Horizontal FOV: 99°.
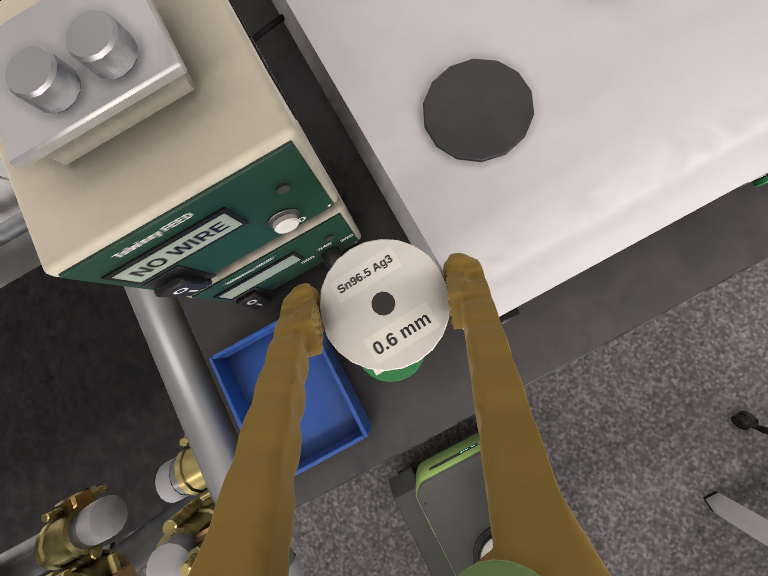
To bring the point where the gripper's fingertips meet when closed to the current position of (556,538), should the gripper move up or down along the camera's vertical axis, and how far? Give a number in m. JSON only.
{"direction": "down", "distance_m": 0.036}

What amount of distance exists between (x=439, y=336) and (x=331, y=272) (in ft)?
0.21

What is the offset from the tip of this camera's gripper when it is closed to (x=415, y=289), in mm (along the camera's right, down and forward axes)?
(16, -1, -12)

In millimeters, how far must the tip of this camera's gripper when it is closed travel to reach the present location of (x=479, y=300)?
61

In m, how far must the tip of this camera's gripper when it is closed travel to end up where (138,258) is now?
0.14

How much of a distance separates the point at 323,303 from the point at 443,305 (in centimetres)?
6.0

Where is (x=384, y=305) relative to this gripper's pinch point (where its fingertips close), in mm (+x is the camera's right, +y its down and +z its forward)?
(1, 7, -11)

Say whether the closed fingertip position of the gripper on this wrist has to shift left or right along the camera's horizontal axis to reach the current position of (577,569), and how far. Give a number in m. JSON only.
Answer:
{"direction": "right", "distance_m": 0.027}

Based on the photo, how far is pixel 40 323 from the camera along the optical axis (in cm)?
100.3

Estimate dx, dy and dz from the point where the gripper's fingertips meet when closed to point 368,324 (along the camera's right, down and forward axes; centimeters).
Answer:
(-0.7, 1.6, -1.1)

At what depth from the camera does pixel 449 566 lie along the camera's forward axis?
1.07 m

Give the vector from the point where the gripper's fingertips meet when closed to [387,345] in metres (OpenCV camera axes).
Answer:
(0.002, 0.026, -0.013)

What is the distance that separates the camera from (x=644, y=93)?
23.0 cm

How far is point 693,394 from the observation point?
3.920 ft

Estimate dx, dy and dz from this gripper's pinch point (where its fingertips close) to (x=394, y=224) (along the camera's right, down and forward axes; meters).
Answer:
(0.012, -0.071, 0.183)

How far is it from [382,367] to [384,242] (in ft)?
0.20

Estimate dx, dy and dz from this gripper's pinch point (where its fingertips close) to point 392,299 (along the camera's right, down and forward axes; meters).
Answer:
(0.005, 0.004, -0.011)

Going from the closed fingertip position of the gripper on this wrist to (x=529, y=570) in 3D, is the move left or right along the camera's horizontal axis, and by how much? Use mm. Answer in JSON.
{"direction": "right", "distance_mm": 21}

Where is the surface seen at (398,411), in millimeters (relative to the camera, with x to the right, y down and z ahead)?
(15, 126, 334)

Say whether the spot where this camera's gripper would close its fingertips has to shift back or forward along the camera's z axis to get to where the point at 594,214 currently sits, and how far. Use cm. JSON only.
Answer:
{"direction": "forward", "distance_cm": 5.1}
